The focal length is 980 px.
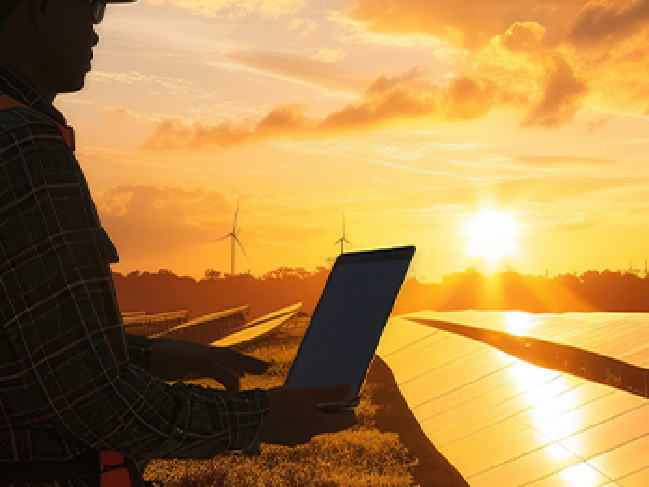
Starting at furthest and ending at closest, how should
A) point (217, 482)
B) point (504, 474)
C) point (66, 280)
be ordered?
point (217, 482) > point (504, 474) > point (66, 280)

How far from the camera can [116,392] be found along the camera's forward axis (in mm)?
2421

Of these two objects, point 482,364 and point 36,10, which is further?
point 482,364

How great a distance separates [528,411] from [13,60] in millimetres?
18339

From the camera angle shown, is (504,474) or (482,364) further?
(482,364)

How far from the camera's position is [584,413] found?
59.5ft

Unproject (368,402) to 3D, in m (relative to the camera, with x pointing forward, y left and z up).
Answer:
(33.63, -1.50, -5.41)

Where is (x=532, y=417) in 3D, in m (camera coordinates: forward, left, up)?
(19.37, -4.09, -3.41)

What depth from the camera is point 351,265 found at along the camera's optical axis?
3.24 m

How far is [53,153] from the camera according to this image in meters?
2.52

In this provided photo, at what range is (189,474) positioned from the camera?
20490 mm

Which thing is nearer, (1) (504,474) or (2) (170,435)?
(2) (170,435)

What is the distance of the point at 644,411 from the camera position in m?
17.0

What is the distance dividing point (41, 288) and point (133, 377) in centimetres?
32

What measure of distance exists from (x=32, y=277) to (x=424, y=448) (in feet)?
76.2

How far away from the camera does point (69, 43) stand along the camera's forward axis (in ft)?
9.44

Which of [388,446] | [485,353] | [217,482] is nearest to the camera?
[217,482]

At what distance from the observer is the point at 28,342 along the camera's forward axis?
241 centimetres

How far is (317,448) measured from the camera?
80.2 feet

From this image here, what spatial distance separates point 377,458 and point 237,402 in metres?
21.8

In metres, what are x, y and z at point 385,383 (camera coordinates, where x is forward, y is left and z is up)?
(39.51, -2.44, -5.61)

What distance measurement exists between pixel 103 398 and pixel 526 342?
47416mm

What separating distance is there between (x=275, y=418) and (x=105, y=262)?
63 centimetres
